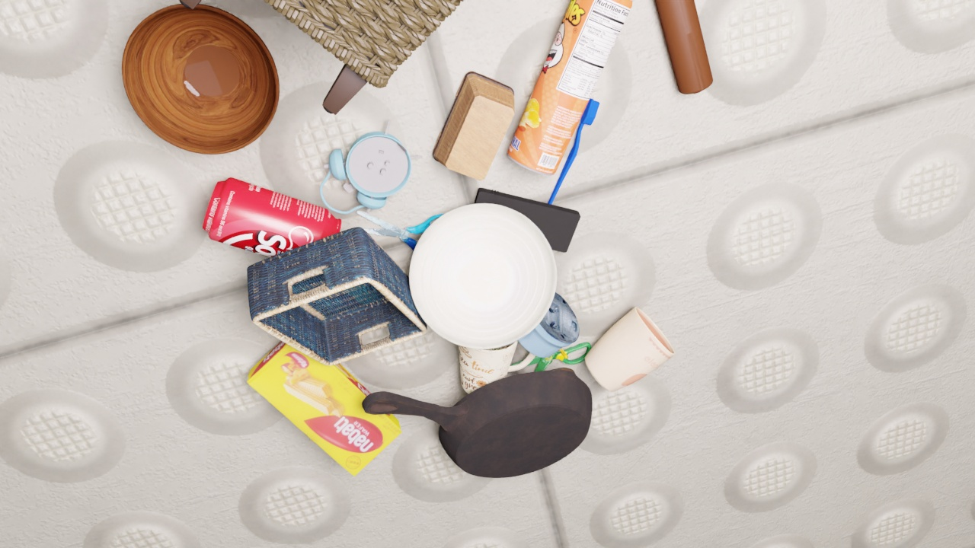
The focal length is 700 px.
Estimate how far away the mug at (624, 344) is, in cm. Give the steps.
Endpoints: (592, 377), (658, 327)
Actual span: about 11.7 cm
Span in pixels = sqrt((658 - 592)^2 + (377 - 327)^2) = 83 px
Distance = focal length * actual span / span in pixels = 700 * 11.7 / 83 = 98.7 cm
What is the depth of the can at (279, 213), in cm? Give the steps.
Endpoints: (213, 189), (339, 231)
Actual span: about 15.4 cm
Span in pixels = sqrt((339 - 213)^2 + (231 - 189)^2) = 133 px
Distance = focal length * actual span / span in pixels = 700 * 15.4 / 133 = 81.1 cm
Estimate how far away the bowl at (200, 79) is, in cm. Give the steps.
Endpoints: (122, 81), (279, 81)
Actual span: about 16.1 cm
Span in pixels = 279 - 122 = 157 px
Distance = focal length * actual span / span in pixels = 700 * 16.1 / 157 = 71.8 cm
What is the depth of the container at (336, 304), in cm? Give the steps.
Endpoints: (255, 324), (403, 273)
Actual span: about 18.4 cm
Span in pixels = sqrt((403 - 255)^2 + (324 - 273)^2) = 157 px
Distance = focal length * actual span / span in pixels = 700 * 18.4 / 157 = 82.0 cm
